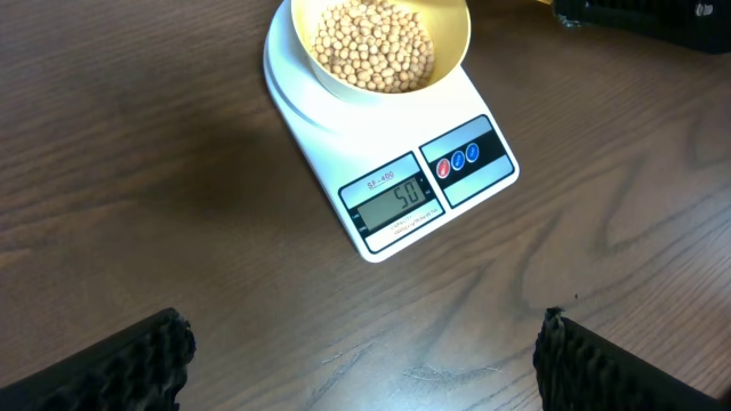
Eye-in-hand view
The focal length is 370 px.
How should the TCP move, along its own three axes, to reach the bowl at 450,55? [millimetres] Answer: The fingertips will meet the bowl at 450,55 after a gripper-frame move of 58 millimetres to the right, 53 millimetres up and 210 millimetres forward.
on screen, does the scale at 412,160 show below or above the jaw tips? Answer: In the frame, the scale at 412,160 is above the jaw tips.
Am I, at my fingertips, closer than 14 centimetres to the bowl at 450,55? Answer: no
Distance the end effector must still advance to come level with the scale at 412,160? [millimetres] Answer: The forward distance from the fingertips along the gripper's axis to the scale at 412,160 is 203 millimetres.
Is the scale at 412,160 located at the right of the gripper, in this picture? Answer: yes
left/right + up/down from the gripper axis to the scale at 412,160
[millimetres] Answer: Aligning the claw with the scale at 412,160 in the gripper's frame takes 34 millimetres to the right and 23 millimetres down.
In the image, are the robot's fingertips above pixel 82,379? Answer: Yes.
